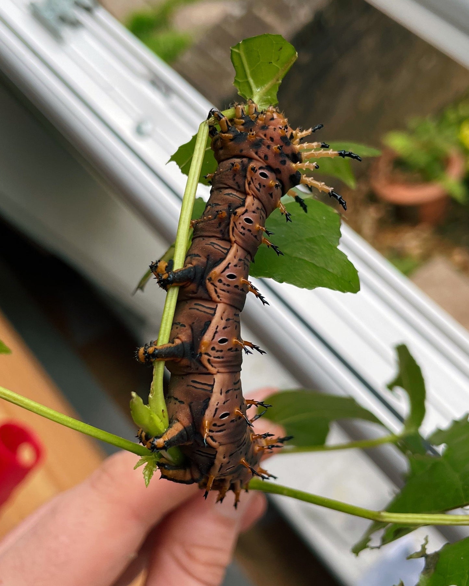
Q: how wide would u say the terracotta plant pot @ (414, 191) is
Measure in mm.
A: about 170 mm
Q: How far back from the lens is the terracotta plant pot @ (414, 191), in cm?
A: about 156.3 cm
